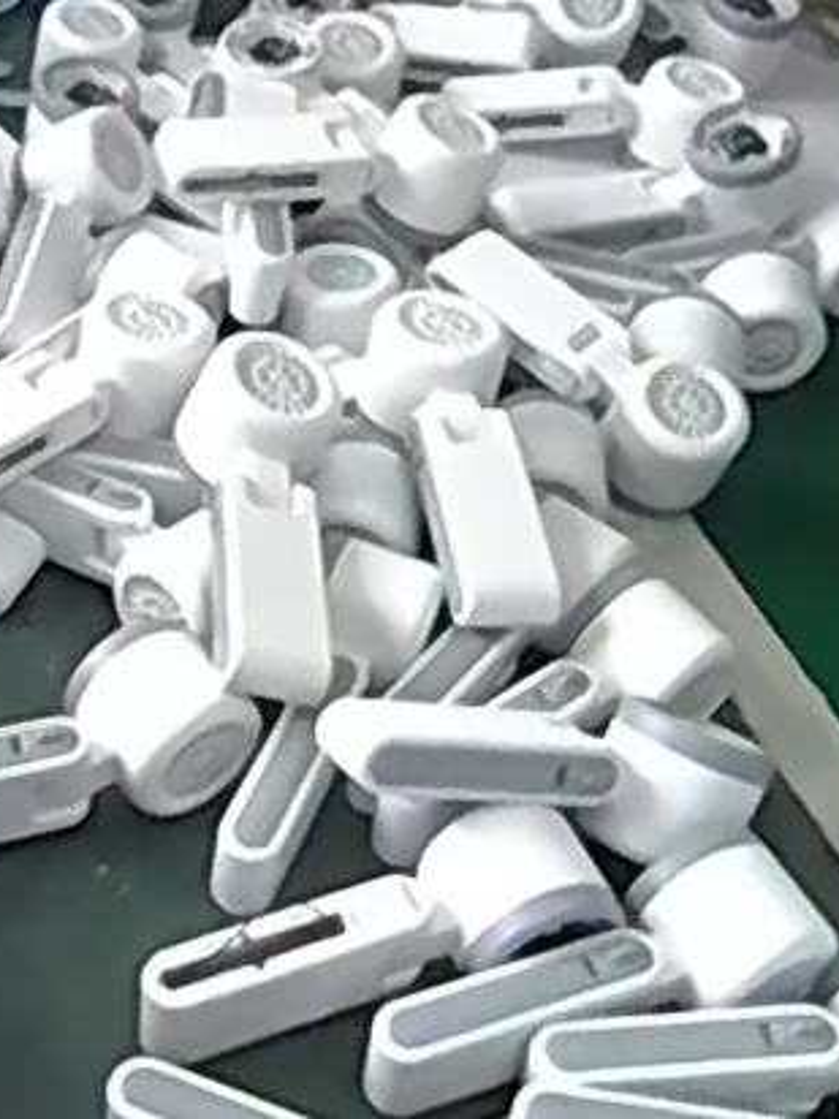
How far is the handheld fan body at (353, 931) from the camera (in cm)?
62.8
